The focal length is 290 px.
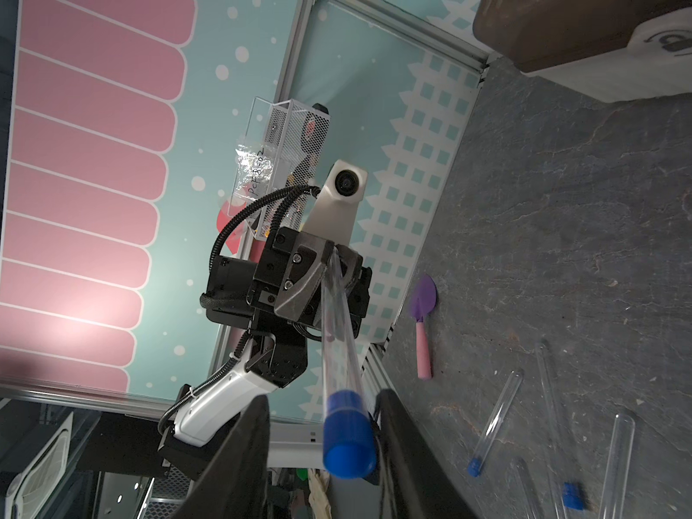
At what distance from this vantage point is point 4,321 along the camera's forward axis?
24.38 inches

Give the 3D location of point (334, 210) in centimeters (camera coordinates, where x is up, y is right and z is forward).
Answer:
(4.3, -1.2, 26.6)

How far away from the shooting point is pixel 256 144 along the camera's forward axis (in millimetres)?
582

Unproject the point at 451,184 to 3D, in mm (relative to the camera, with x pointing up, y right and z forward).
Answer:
(160, 237, 683)

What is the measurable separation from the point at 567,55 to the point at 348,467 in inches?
15.58

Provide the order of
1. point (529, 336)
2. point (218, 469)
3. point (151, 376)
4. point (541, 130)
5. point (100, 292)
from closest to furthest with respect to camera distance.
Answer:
point (218, 469) < point (529, 336) < point (541, 130) < point (100, 292) < point (151, 376)

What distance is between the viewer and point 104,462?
2.369ft

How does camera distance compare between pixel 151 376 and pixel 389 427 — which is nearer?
pixel 389 427

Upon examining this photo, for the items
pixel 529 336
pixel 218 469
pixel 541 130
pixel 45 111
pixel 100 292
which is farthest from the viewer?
pixel 100 292

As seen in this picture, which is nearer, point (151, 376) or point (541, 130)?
point (541, 130)

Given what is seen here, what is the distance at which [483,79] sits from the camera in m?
0.679

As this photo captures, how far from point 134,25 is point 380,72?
52.6cm

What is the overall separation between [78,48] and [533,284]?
0.913 meters

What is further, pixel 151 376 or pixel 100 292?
pixel 151 376

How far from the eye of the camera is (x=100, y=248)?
24.86 inches

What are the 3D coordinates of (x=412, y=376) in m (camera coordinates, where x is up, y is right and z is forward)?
(-0.237, 0.141, 0.657)

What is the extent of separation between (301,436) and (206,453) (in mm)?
159

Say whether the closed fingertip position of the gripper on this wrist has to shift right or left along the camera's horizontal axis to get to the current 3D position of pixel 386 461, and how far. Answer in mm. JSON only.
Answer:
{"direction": "right", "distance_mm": 18}

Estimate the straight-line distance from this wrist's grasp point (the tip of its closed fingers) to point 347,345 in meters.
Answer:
0.028

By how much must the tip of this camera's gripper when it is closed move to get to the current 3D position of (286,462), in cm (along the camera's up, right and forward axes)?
(-26.4, -9.3, 38.3)

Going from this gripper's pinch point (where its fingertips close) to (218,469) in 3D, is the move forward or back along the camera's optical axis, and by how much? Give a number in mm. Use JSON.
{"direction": "back", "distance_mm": 29}

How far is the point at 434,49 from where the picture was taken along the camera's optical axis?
68.3 cm

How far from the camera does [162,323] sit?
0.714 m

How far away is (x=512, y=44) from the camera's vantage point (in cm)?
32.4

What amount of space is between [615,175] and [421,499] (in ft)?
1.509

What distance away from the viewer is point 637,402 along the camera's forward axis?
1.030ft

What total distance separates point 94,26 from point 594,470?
1009 millimetres
